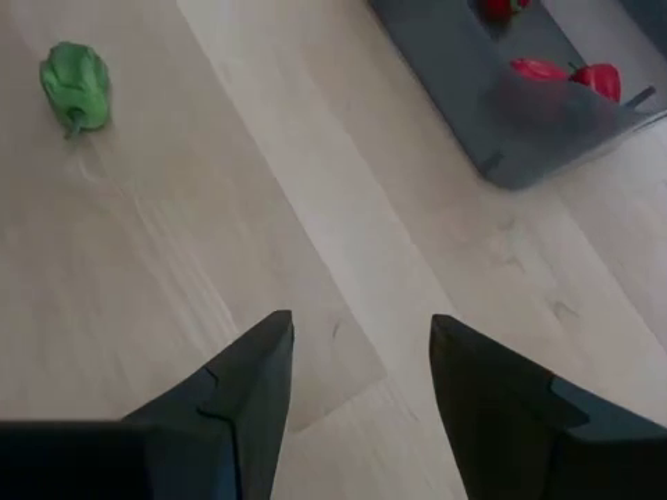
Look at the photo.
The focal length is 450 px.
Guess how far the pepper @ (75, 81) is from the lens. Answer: I'd estimate 18.4 centimeters.
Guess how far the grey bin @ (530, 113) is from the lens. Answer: I'd estimate 19.6 centimeters.
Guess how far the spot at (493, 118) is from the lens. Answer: I'd estimate 21.6 centimeters.
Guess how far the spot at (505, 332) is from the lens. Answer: I'd estimate 21.5 centimeters.
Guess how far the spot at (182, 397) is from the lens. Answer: I'd estimate 6.3 centimeters.
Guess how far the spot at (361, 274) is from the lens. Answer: I'd estimate 20.8 centimeters.
